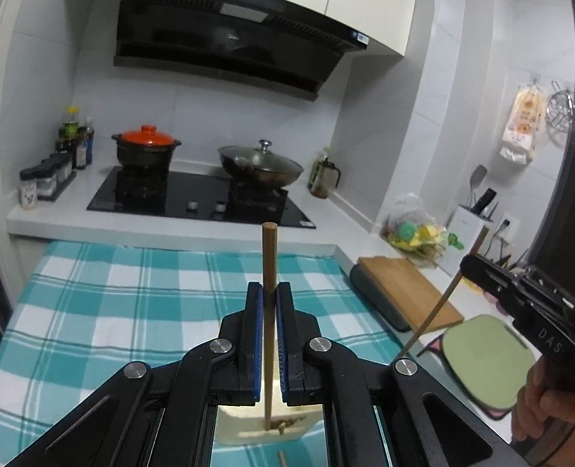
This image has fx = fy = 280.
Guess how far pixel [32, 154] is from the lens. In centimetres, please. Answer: 56 cm.
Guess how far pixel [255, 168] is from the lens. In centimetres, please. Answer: 86 cm.
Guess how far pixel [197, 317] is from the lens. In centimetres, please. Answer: 53 cm.
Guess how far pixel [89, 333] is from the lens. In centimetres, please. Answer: 39 cm.
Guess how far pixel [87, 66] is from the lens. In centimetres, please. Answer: 75 cm.
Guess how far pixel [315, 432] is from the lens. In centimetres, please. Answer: 37 cm.
